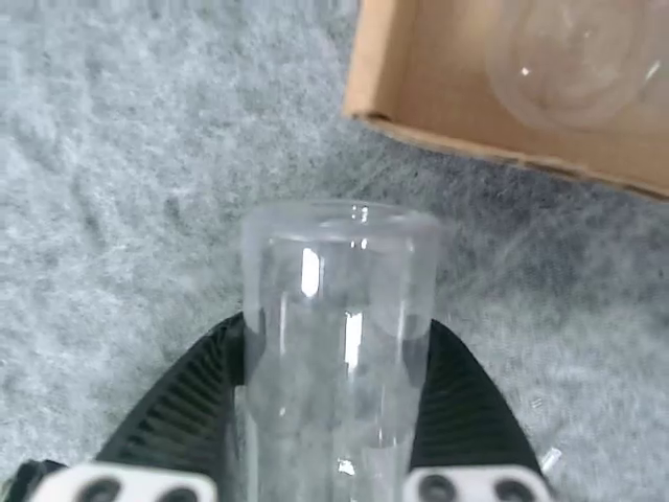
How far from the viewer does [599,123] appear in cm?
12.0

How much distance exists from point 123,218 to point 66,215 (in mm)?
20

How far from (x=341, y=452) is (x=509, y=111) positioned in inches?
4.00

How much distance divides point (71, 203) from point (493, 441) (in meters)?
0.14

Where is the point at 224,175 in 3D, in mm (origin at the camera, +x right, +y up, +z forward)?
(-36, 23, 141)

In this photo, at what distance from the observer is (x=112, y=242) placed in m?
0.15

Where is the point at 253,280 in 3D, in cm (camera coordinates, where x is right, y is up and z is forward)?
(-2.5, -0.8, 13.1)

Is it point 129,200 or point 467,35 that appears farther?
point 129,200

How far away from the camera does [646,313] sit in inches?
5.17

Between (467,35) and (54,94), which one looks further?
(54,94)

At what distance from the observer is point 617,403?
0.455ft

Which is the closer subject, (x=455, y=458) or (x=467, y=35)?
(x=455, y=458)

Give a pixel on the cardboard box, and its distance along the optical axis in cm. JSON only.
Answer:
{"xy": [439, 78], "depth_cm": 12.2}

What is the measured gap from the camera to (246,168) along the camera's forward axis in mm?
140

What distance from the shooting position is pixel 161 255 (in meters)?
0.15

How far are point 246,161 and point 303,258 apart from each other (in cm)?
3.7

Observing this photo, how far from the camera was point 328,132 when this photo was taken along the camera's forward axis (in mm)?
133

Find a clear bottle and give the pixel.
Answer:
(337, 303)

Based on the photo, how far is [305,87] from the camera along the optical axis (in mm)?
131
